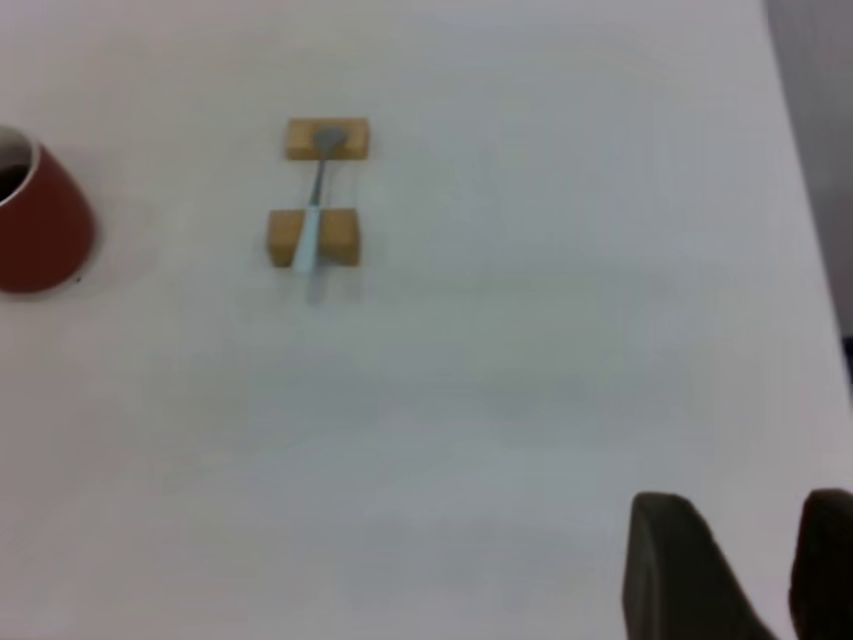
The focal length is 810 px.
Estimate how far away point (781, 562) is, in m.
0.47
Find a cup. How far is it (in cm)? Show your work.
Pixel: (45, 214)
Edges: (47, 149), (47, 288)
Span in the image = 288 - 149 = 139 px
Actual span ~ 9.5 cm
Distance = focal length * actual span / span in the image = 810 * 9.5 / 139 = 55.4 cm
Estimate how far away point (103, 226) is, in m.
0.60
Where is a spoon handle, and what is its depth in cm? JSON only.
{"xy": [307, 250], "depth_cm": 53.9}
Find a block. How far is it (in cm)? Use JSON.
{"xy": [300, 130], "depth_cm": 62.5}
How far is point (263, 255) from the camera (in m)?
0.58
